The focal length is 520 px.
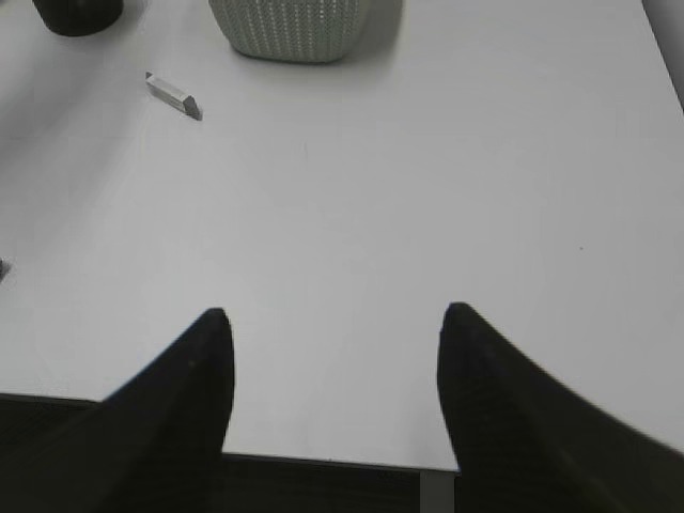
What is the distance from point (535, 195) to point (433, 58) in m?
0.169

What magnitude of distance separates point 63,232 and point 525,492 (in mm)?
391

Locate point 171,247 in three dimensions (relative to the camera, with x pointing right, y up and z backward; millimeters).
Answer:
(-125, -7, -380)

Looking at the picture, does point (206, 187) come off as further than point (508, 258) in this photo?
Yes

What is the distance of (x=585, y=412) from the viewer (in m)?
0.077

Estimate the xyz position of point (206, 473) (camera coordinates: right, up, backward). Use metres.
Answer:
(-0.026, -0.044, -0.100)

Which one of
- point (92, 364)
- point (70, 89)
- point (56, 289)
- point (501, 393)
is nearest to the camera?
point (501, 393)

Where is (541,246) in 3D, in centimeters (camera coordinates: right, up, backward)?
(14.2, -0.6, -38.1)

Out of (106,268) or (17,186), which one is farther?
(17,186)

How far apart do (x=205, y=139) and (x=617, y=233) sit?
32.7 cm

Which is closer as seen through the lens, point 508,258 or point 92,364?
point 92,364

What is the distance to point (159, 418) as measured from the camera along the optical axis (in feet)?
0.250

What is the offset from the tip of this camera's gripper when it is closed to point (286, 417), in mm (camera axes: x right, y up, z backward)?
(-34, -83, -197)

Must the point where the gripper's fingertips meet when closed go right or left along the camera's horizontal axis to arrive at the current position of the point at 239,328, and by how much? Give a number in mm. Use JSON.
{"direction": "left", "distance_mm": 68}

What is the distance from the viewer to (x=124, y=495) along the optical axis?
0.063 m

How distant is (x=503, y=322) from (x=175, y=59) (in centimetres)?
36.7

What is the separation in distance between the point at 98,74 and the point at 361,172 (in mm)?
259

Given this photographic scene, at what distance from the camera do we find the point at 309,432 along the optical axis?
12.34 inches

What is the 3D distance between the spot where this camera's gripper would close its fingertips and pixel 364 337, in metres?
0.227

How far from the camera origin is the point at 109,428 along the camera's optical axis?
74 millimetres

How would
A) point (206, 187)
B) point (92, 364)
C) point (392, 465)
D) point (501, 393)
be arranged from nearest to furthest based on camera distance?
1. point (501, 393)
2. point (392, 465)
3. point (92, 364)
4. point (206, 187)

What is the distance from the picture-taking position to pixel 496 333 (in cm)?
10.4

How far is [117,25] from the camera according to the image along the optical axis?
1.673 feet

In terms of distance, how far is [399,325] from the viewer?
0.349 meters

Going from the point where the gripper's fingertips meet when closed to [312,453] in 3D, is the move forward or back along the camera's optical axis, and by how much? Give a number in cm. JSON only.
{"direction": "forward", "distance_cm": 18.6}

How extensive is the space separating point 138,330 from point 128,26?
1.046 ft

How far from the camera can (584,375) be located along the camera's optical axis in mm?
332
